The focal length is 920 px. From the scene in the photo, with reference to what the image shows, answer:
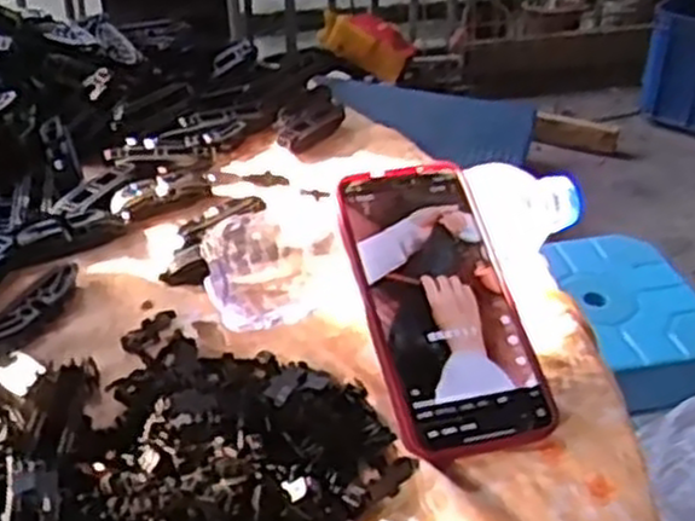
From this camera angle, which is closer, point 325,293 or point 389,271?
point 389,271

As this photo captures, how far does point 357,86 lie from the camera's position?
98.18 inches

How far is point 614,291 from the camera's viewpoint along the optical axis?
3.772 feet

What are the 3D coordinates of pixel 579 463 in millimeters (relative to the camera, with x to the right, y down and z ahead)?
(110, 96, 436)

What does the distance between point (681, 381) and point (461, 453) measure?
69.2cm

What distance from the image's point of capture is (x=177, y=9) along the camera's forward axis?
2.244 meters

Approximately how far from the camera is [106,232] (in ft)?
1.880

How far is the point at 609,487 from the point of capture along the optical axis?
1.392 ft

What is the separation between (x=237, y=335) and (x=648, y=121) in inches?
90.79

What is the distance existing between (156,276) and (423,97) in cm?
188.4

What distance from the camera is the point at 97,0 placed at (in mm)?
2250

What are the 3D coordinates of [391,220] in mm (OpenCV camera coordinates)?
(23, -21, 487)

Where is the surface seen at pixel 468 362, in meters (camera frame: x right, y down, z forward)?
(0.059, 0.050, 0.450)

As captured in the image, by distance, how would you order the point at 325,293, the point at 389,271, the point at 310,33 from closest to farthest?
the point at 389,271 < the point at 325,293 < the point at 310,33

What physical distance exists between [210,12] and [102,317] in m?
1.873

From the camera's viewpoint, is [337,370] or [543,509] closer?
[543,509]

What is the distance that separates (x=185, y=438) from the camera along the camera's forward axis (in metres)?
0.407

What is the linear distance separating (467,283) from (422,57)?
240.5 centimetres

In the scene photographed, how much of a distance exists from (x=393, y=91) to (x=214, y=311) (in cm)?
201.3

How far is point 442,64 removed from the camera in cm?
276.2

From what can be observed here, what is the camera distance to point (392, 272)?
0.471 m

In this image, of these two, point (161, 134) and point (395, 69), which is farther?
point (395, 69)

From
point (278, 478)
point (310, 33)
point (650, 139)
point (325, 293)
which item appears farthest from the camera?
point (310, 33)
